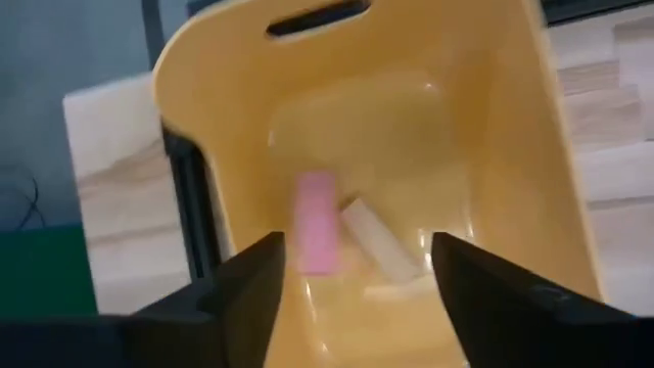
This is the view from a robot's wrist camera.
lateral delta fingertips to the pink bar left 2.1 cm
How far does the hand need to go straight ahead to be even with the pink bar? about 14.5 cm
